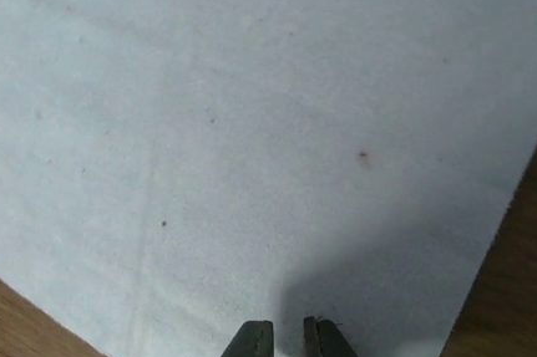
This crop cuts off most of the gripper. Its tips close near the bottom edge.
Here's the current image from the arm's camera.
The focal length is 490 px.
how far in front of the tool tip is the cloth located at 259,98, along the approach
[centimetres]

~1.6 cm.

